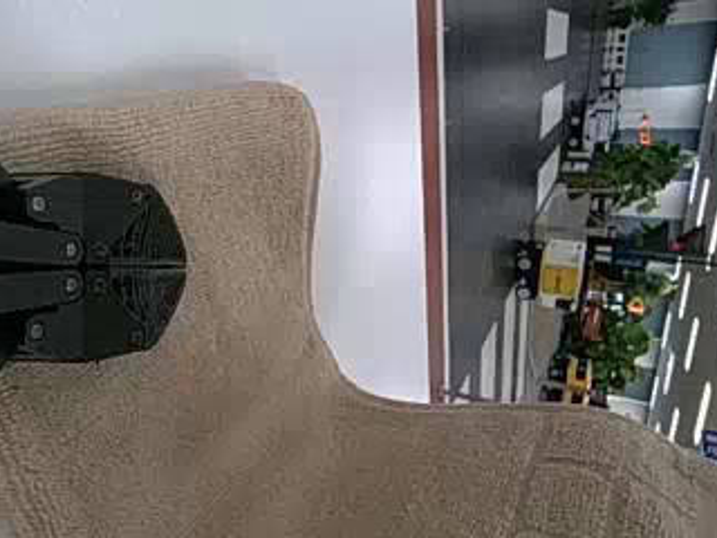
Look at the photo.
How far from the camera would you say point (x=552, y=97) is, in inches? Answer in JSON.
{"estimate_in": 255.7}
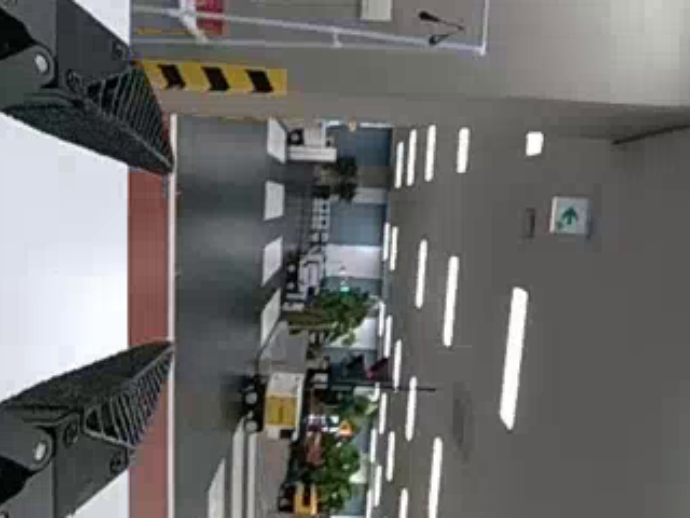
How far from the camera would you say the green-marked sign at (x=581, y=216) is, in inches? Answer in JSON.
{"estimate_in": 117.0}
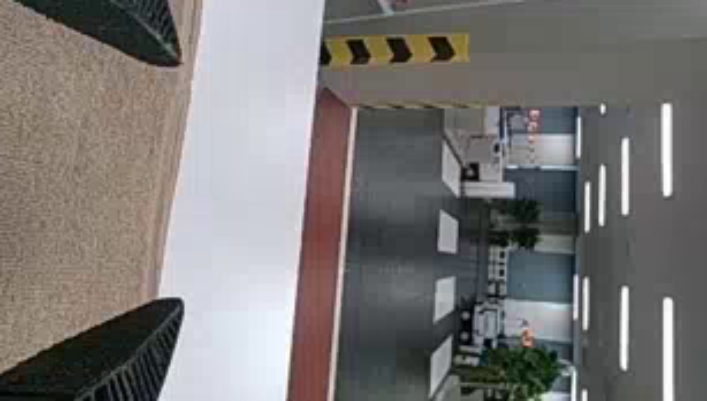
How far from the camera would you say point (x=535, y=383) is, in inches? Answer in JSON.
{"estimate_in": 328.9}
